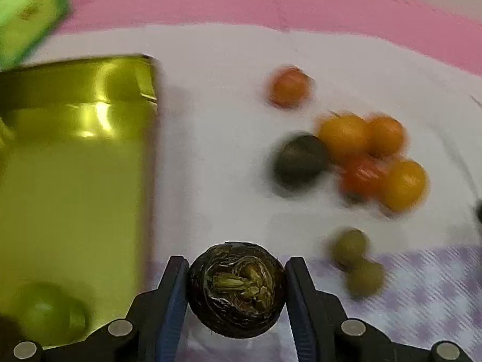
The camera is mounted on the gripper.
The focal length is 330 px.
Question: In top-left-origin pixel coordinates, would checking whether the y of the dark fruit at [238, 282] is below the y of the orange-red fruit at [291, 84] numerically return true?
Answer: no

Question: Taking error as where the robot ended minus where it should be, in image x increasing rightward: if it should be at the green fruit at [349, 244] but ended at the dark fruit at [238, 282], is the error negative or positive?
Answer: negative

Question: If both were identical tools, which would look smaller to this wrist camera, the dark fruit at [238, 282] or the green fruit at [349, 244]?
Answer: the green fruit

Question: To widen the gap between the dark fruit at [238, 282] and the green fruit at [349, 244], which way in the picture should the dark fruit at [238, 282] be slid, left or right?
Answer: left

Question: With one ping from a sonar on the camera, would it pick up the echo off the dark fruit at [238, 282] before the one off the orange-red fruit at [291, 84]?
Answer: yes

